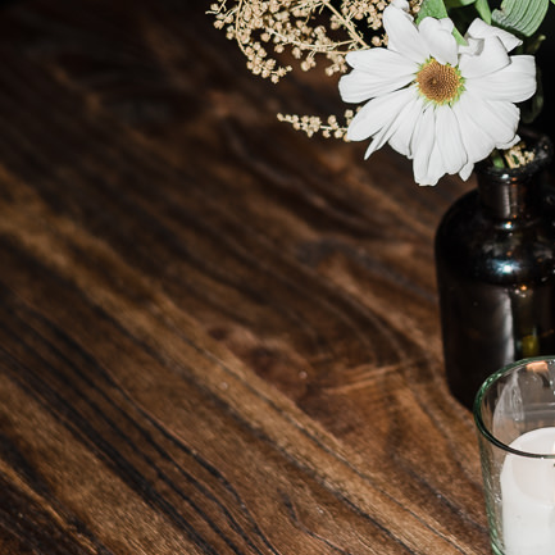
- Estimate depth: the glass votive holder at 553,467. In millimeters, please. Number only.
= 915
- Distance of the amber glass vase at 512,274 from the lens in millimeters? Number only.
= 968
